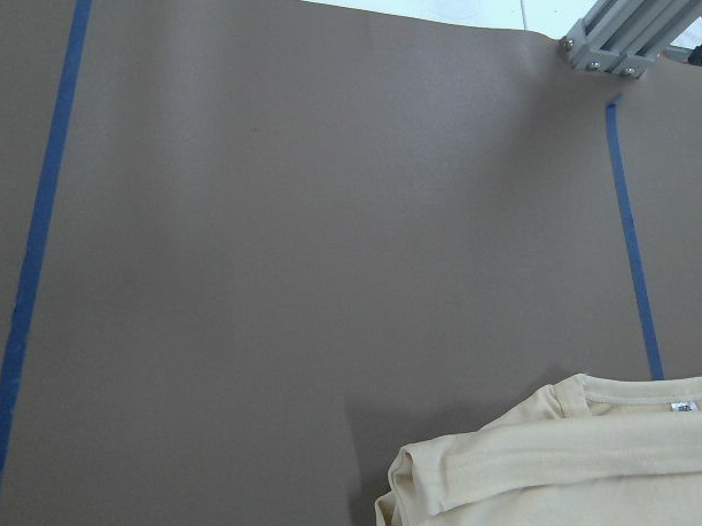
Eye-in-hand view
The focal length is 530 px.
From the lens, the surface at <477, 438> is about 31.3 centimetres away.
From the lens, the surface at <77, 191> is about 32.0 centimetres away.
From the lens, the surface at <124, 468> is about 27.6 centimetres away.
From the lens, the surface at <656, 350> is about 36.8 centimetres away.
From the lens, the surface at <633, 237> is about 39.5 centimetres away.
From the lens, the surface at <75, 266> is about 30.5 centimetres away.
